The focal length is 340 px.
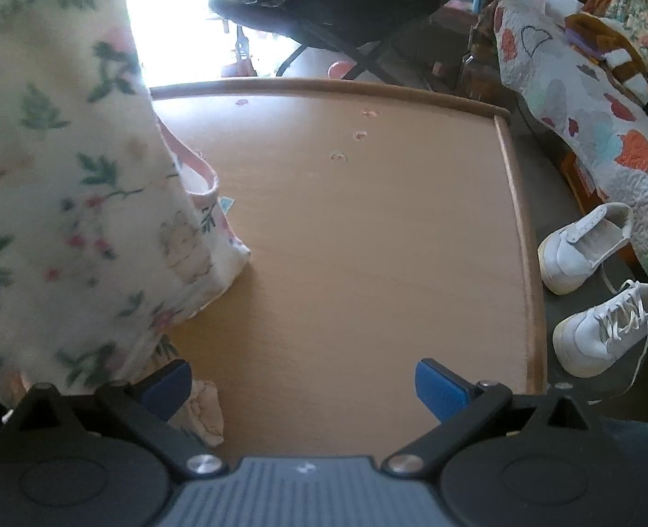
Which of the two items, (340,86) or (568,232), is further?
(568,232)

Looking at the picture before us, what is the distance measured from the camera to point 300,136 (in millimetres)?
286

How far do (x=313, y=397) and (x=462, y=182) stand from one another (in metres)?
0.195

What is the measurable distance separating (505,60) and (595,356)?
912 mm

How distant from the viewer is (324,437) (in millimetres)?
161

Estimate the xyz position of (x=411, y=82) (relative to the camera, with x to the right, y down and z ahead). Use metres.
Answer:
(0.337, -0.684, 1.153)

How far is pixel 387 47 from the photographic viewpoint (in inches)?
28.45

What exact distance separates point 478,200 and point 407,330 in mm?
123

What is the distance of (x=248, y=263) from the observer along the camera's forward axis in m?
0.218

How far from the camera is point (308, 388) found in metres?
0.176

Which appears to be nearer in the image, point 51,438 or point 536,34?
point 51,438

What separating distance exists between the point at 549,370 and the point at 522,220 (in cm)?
26.4

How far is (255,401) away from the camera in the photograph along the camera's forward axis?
173mm

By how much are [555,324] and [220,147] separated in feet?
1.502

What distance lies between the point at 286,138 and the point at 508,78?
0.943 m

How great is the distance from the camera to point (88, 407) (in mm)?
66

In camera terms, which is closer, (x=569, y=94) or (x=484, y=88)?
(x=569, y=94)

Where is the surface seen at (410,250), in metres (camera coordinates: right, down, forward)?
(0.057, -0.009, 0.220)

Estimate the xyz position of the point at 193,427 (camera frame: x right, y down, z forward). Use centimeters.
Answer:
(-6.8, 8.6, 15.7)

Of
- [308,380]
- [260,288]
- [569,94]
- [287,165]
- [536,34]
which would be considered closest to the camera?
[308,380]

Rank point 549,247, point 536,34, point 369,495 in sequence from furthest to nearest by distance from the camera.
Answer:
point 536,34 > point 549,247 > point 369,495

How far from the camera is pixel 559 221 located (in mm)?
788

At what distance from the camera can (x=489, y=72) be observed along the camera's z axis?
92.8 cm
